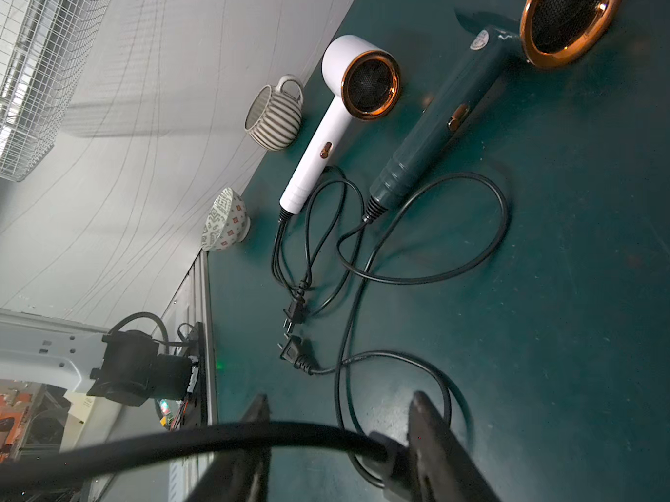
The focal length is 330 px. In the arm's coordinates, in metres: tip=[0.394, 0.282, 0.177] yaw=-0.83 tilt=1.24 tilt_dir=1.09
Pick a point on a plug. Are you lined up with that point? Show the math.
Plug: at (391, 458)
Going straight down, the gripper lands at: (540, 451)
Gap right in the picture ≈ 0.008 m (measured parallel to the ground, though from here the point appears left of the landing spot)
Gap up in the picture ≈ -0.010 m
Picture right, in the arm's axes = (cos(yaw), sin(yaw)) = (cos(-0.83), sin(-0.83)) = (0.675, -0.738)
Picture up, in the arm's axes = (-sin(yaw), cos(yaw)) = (0.738, 0.675)
Move = gap right × picture right + gap up × picture up = 0.008 × (0.675, -0.738) + (-0.010) × (0.738, 0.675) = (-0.002, -0.013) m
Goal = tip + move = (0.394, 0.282) + (-0.002, -0.013) = (0.392, 0.269) m
Distance to move = √((-0.002)² + (-0.013)²) = 0.013 m
Lined up (within 0.02 m)? 0.013 < 0.02, so yes
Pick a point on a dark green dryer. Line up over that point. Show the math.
Dark green dryer: at (463, 108)
Going straight down, the gripper lands at: (540, 451)
Gap right in the picture ≈ 0.029 m (measured parallel to the ground, though from here the point appears left of the landing spot)
Gap up in the picture ≈ 0.235 m
Picture right, in the arm's axes = (cos(yaw), sin(yaw)) = (cos(-0.83), sin(-0.83)) = (0.675, -0.738)
Picture up, in the arm's axes = (-sin(yaw), cos(yaw)) = (0.738, 0.675)
Move = gap right × picture right + gap up × picture up = 0.029 × (0.675, -0.738) + 0.235 × (0.738, 0.675) = (0.193, 0.137) m
Goal = tip + move = (0.394, 0.282) + (0.193, 0.137) = (0.587, 0.419) m
Distance to move = √(0.193² + 0.137²) = 0.237 m
Lined up before the move (within 0.02 m)? 0.237 ≥ 0.02, so no
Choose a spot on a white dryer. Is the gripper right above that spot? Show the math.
White dryer: at (340, 108)
Going straight down, the gripper lands at: (540, 451)
Gap right in the picture ≈ -0.107 m
Gap up in the picture ≈ 0.360 m
Picture right, in the arm's axes = (cos(yaw), sin(yaw)) = (cos(-0.83), sin(-0.83)) = (0.675, -0.738)
Picture up, in the arm's axes = (-sin(yaw), cos(yaw)) = (0.738, 0.675)
Move = gap right × picture right + gap up × picture up = -0.107 × (0.675, -0.738) + 0.360 × (0.738, 0.675) = (0.193, 0.322) m
Goal = tip + move = (0.394, 0.282) + (0.193, 0.322) = (0.587, 0.604) m
Distance to move = √(0.193² + 0.322²) = 0.375 m
Lined up (within 0.02 m)? 0.375 ≥ 0.02, so no
